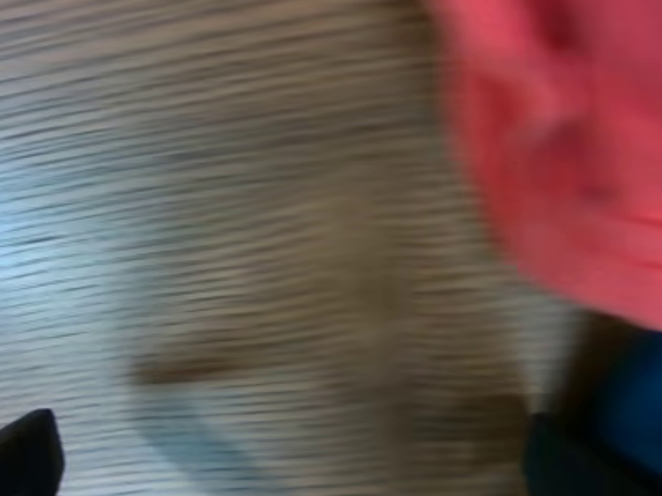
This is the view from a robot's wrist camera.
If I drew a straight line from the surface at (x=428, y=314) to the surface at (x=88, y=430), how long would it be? The distance of the surface at (x=428, y=314) from the surface at (x=88, y=430) is about 75 mm.
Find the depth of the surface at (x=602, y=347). The surface at (x=602, y=347) sits 99 mm from the camera.
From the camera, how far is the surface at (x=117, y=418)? The camera depth at the surface at (x=117, y=418) is 108 mm.
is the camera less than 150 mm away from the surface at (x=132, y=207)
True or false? true
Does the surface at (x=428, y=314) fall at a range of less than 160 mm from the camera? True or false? true
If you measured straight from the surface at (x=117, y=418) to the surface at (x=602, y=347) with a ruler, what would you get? The distance from the surface at (x=117, y=418) to the surface at (x=602, y=347) is 97 mm.
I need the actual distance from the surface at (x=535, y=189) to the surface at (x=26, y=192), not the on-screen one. A straight line from the surface at (x=535, y=189) to the surface at (x=26, y=192) would be 95 mm long.
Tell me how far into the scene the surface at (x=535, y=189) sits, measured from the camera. Along the camera's viewing axis, the surface at (x=535, y=189) is 88 mm out.
